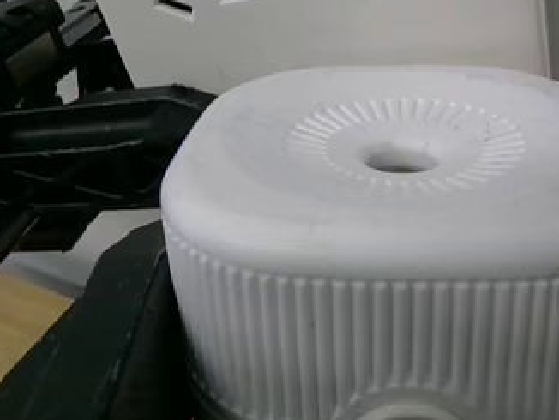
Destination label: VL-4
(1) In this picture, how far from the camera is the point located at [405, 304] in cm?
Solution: 6.2
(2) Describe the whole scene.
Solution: A white plastic object with rounded corners, ribbed sides and a hole in its top fills much of the view. Black gripper parts are on the left, next to it. Behind it is a pale panel, and a bit of light brown surface shows at the lower left.
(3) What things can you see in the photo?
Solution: There are black gripper parts, a white ribbed plastic object, a pale panel behind it and a patch of light brown surface.
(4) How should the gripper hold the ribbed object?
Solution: Gently, by its ribbed sides.
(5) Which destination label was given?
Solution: The destination label is VL-4.
